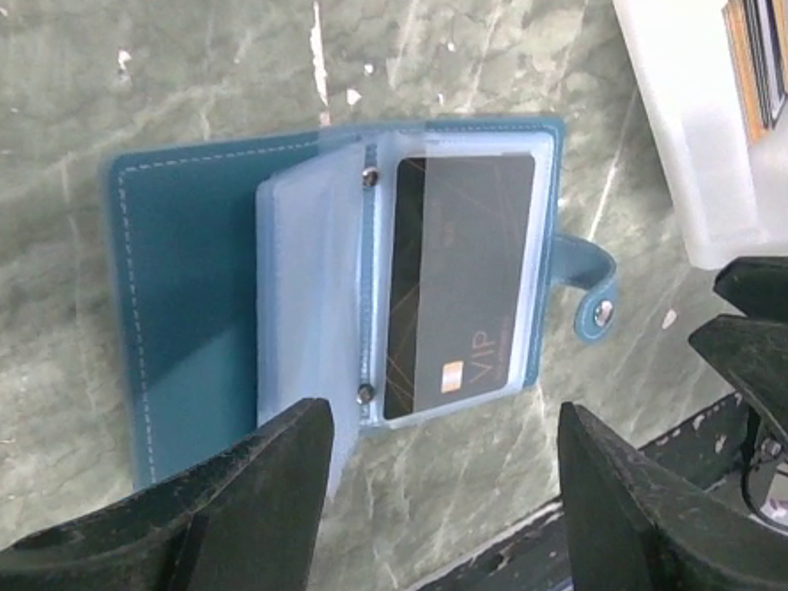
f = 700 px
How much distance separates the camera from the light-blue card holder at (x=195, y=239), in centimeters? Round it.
About 17 centimeters from the camera.

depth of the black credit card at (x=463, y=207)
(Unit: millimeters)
Around 217 millimeters.

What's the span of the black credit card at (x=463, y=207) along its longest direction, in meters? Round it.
0.08 meters, roughly.

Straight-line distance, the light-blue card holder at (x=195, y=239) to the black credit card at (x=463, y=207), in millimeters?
Just about 82 millimeters.

